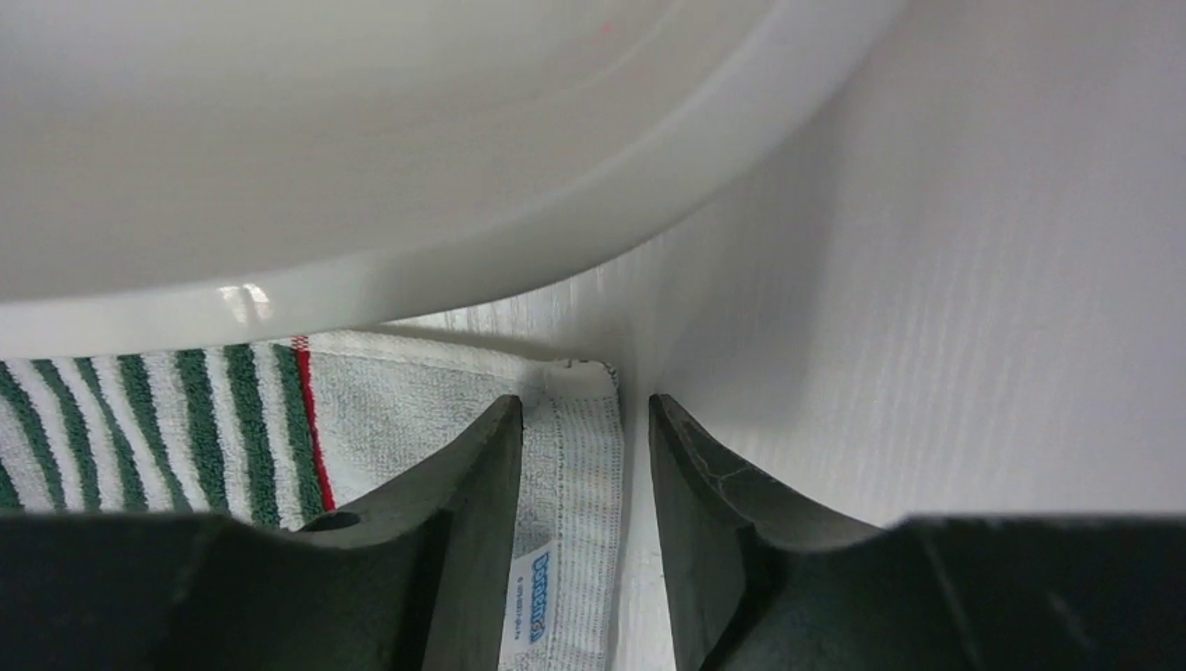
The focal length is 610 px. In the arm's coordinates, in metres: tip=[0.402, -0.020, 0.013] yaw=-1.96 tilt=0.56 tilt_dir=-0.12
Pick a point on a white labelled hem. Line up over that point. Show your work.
White labelled hem: at (575, 475)
Where the gripper would land: (586, 398)
Offset right in the picture ≈ -0.003 m
Offset up in the picture ≈ -0.025 m
Picture right, in the arm's axes = (cos(yaw), sin(yaw)) = (cos(-1.96), sin(-1.96)) = (-0.379, -0.925)
Picture up, in the arm's axes = (-sin(yaw), cos(yaw)) = (0.925, -0.379)
Move = offset right · picture right + offset up · picture up = -0.003 · (-0.379, -0.925) + (-0.025) · (0.925, -0.379) = (-0.022, 0.012) m
Goal = tip + move = (0.402, -0.020) + (-0.022, 0.012) = (0.380, -0.008) m
Length of the move = √((-0.022)² + 0.012²) = 0.025 m
Lined up already (within 0.02 m)? 0.025 ≥ 0.02, so no
